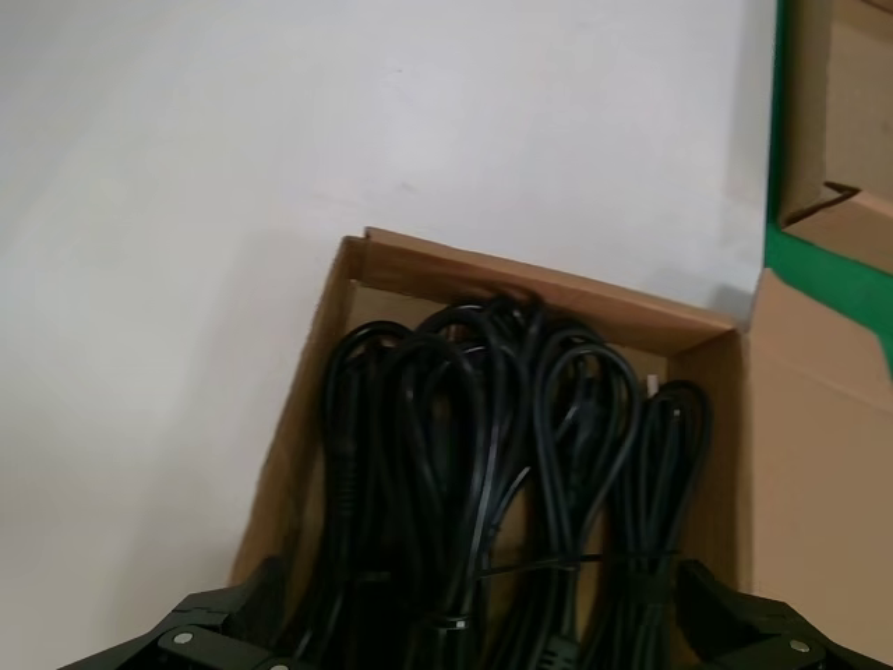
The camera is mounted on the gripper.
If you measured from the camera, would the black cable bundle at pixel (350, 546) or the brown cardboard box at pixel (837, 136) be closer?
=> the black cable bundle
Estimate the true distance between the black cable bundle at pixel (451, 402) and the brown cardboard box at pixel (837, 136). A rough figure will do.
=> 368 mm
